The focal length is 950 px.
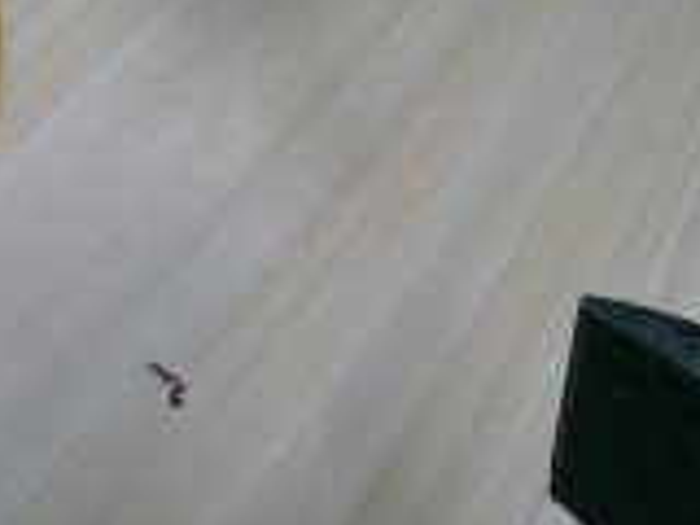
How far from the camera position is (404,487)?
0.476ft

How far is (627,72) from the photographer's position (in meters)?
0.203

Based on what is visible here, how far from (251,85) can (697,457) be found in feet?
0.385

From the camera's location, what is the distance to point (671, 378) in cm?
9.0

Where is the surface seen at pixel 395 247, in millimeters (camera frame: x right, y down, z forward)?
(7, -3, 169)

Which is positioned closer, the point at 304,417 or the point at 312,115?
the point at 304,417

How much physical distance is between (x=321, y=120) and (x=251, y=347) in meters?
0.050

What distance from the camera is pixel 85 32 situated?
0.593 feet

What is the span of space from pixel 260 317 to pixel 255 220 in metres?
0.019

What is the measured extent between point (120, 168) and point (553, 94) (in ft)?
0.279

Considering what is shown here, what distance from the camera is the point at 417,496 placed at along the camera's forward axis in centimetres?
14.5

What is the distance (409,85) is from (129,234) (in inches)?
2.51

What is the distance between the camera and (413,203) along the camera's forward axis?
0.572ft

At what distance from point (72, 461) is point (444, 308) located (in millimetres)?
66

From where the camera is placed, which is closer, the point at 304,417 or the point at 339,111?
the point at 304,417

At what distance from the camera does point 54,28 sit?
180mm

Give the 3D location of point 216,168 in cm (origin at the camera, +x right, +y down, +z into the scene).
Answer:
(-2.4, -1.7, 16.9)

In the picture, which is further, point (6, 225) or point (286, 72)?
point (286, 72)

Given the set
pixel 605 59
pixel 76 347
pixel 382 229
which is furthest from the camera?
pixel 605 59

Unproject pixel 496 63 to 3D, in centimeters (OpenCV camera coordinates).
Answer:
(2.7, -3.9, 19.7)

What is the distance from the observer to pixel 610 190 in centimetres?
18.5

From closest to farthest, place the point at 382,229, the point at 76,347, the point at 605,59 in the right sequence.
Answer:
the point at 76,347 < the point at 382,229 < the point at 605,59

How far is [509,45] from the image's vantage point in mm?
200
